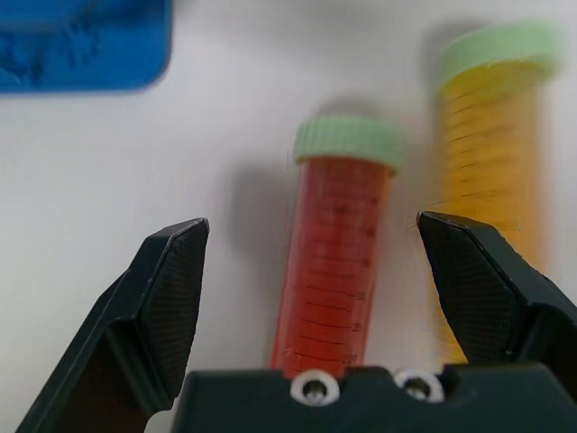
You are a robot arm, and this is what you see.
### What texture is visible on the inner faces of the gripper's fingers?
The inner faces have a finely ridged texture.

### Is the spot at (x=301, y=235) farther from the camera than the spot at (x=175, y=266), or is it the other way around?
spot at (x=301, y=235)

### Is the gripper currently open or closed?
The gripper is open, with its two fingers spread apart.

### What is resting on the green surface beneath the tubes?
The surface is white, not green.

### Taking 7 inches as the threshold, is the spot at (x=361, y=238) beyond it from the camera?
no

